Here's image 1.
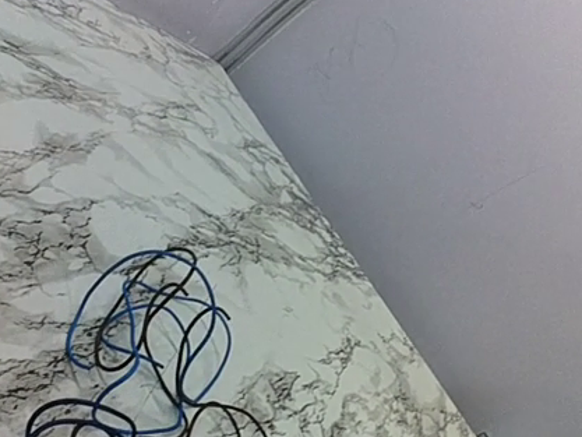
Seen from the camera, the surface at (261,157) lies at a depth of 0.591 m.
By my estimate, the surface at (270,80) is 0.768 m from the camera.
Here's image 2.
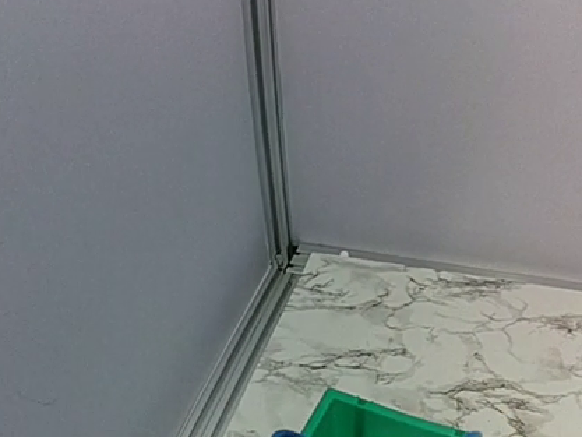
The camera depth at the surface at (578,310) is 0.539 m.
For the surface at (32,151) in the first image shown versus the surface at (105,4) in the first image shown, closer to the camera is the surface at (32,151) in the first image shown.
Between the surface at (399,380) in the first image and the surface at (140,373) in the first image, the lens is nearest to the surface at (140,373) in the first image.
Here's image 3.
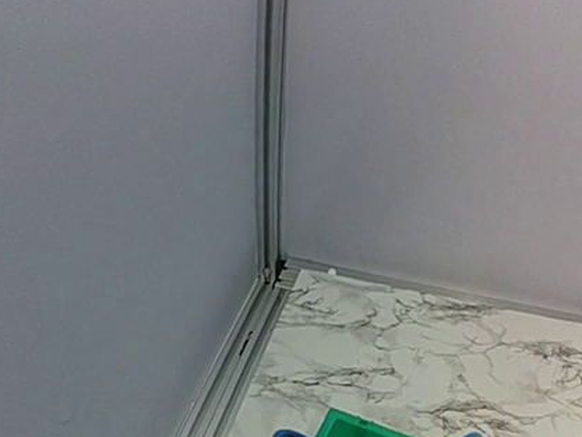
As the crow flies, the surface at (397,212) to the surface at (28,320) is 0.499 m.
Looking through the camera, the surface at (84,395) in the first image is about 0.180 m away.
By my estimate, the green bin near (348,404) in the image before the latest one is 0.387 m from the camera.
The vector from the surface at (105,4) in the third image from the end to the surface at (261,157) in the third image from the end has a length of 0.277 m.
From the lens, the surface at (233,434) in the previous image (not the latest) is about 0.451 m away.
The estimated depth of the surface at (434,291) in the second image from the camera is 0.604 m.
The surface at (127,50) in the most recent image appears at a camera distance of 0.320 m.
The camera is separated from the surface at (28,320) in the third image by 0.268 m.
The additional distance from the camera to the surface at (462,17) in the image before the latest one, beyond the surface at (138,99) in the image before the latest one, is 0.085 m.
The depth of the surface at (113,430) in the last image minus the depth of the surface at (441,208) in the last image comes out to -0.243 m.
